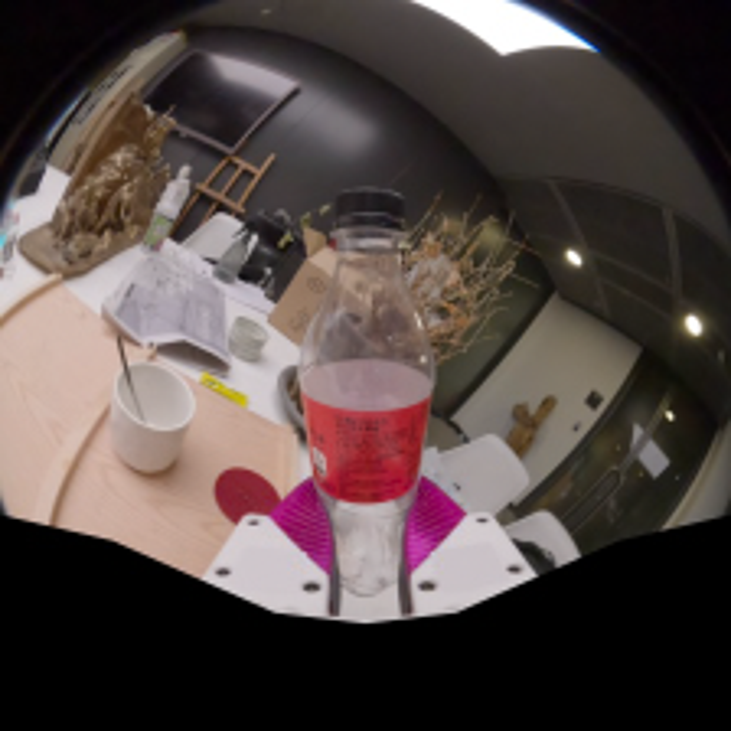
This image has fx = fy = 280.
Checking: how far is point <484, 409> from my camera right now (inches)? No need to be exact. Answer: The depth is 149 inches.
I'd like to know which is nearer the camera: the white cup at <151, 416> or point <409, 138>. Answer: The white cup at <151, 416> is closest.
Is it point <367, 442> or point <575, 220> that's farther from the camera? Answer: Point <575, 220> is further.
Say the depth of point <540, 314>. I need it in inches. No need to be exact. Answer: Somewhere near 143 inches.
